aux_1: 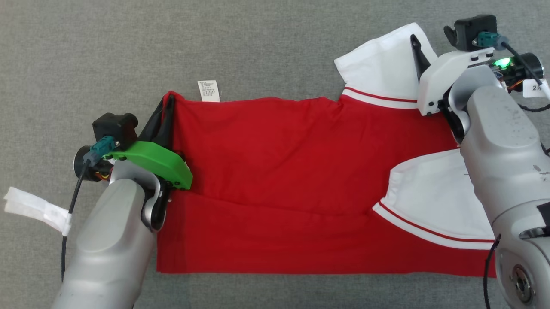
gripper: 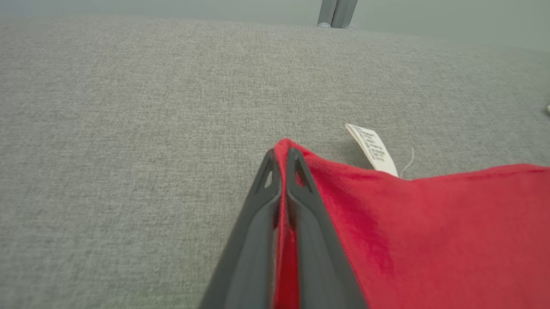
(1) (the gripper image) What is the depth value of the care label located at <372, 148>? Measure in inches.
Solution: 5.2
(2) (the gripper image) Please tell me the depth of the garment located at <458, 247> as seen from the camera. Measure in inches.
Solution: 4.3
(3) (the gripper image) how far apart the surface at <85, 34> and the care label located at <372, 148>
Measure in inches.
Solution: 9.3
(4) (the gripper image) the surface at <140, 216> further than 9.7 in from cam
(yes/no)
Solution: no
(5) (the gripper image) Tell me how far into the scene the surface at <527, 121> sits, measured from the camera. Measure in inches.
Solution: 6.8
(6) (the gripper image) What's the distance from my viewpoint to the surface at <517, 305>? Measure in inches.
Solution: 3.7
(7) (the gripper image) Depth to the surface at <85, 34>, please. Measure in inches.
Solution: 7.7
